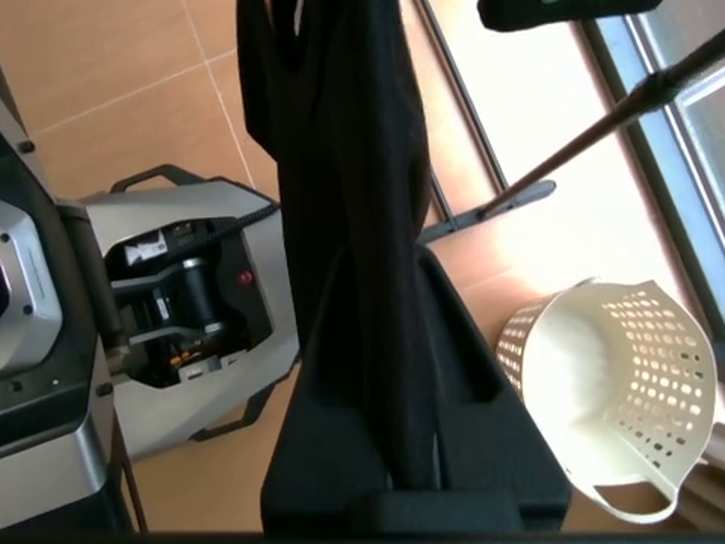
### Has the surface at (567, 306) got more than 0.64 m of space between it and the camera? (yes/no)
Yes

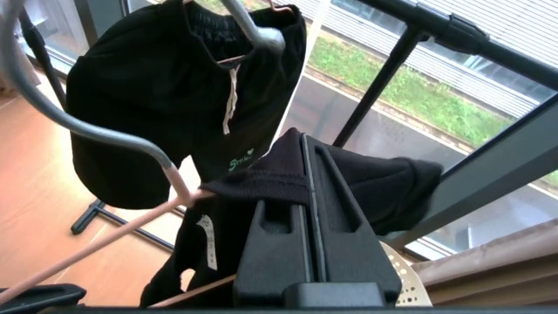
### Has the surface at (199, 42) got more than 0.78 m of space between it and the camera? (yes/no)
No

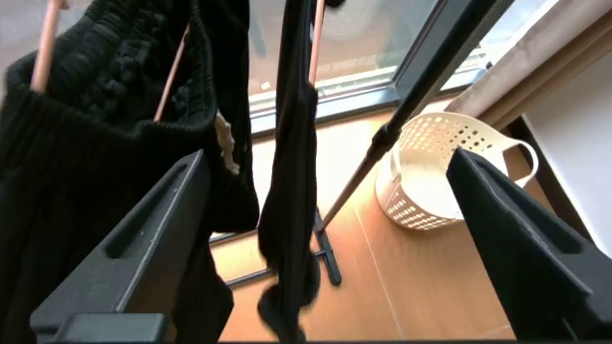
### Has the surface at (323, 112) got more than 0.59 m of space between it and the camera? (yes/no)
Yes

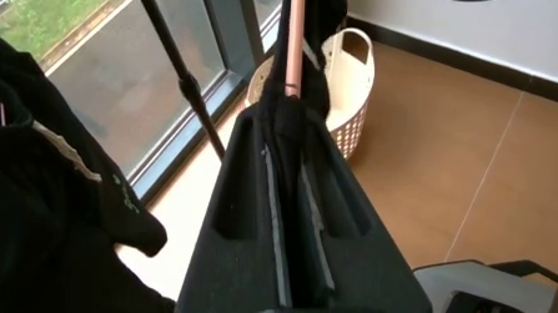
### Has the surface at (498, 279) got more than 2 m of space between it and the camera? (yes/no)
No

